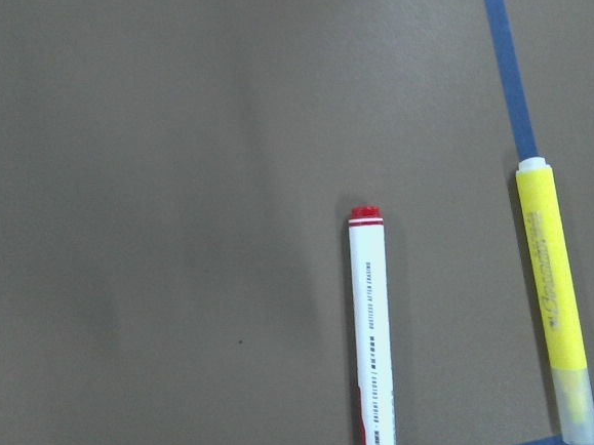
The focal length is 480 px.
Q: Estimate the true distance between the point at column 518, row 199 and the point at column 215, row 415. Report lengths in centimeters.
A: It's about 18.3 cm.
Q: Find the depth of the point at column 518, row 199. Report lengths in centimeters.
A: Roughly 24.0 cm.
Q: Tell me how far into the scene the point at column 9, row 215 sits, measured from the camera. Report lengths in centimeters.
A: Roughly 22.7 cm from the viewpoint.
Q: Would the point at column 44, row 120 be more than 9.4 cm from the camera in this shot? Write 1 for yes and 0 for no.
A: 1
